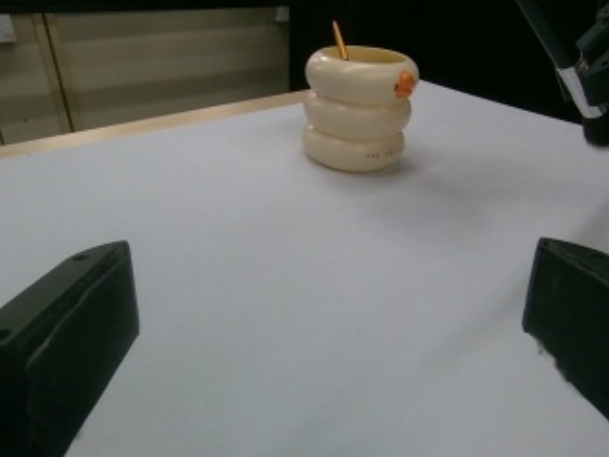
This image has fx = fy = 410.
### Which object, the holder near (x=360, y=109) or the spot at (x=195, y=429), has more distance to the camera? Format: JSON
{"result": "holder near (x=360, y=109)"}

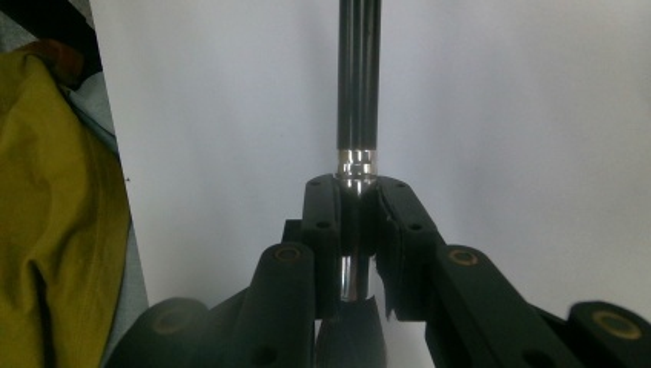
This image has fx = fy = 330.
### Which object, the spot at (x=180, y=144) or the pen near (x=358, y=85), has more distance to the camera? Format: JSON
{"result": "spot at (x=180, y=144)"}

